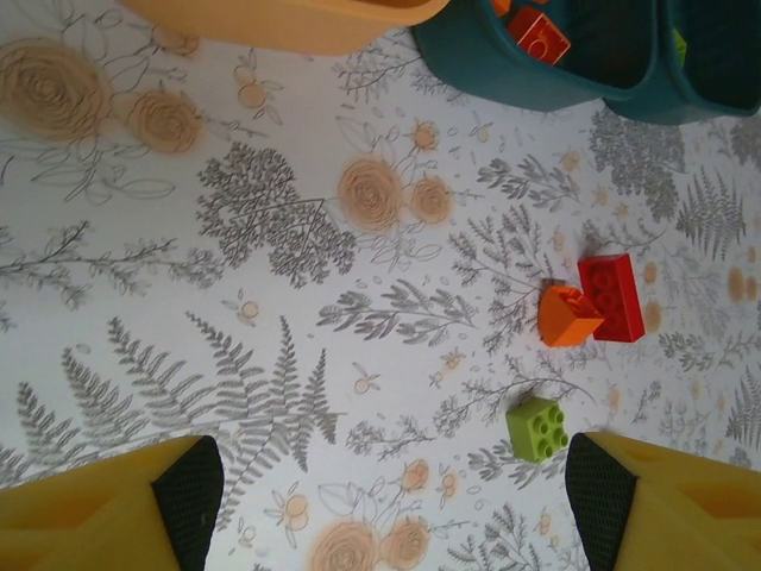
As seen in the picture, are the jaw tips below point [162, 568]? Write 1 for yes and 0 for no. 0
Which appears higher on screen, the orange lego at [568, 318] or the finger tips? the orange lego at [568, 318]
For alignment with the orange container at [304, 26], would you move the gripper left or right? left
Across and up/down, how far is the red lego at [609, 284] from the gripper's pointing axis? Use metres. right: 0.162 and down: 0.075
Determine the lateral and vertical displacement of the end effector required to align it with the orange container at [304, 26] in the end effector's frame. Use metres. left: 0.037 and up: 0.086
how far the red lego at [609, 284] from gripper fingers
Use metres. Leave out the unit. 0.296
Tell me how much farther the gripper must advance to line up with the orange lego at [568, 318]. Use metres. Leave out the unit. 0.196
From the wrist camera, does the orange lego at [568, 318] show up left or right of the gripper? right
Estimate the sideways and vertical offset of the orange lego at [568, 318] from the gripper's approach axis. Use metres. right: 0.119 and down: 0.080
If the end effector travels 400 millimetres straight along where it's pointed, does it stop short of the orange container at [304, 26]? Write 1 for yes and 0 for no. 0
